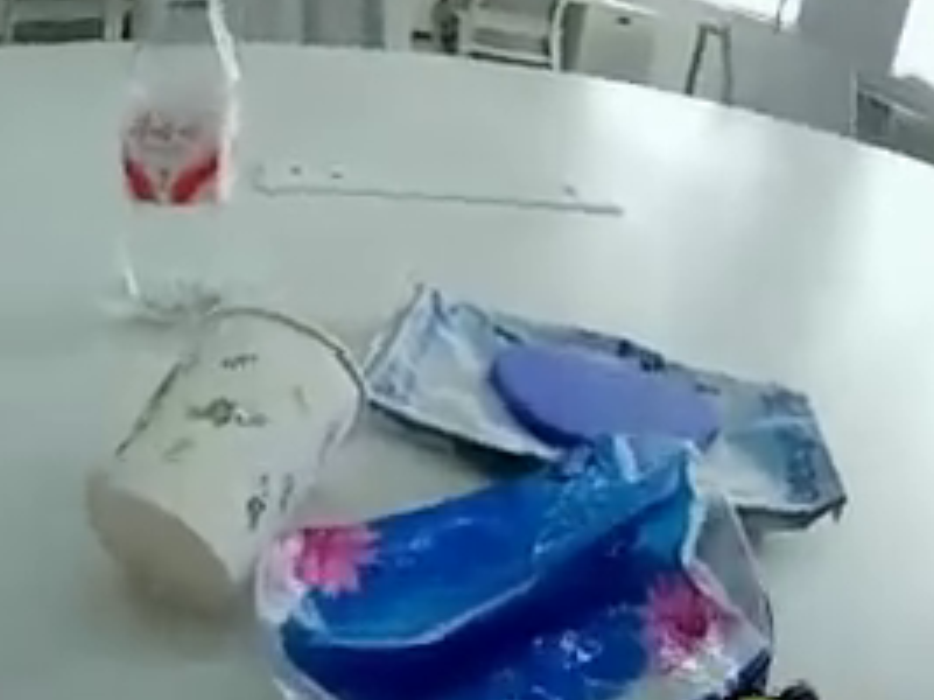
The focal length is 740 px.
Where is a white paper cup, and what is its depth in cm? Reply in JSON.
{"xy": [236, 435], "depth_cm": 20.7}
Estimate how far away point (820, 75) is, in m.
1.42
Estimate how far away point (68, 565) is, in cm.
22.7
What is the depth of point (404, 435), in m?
0.31
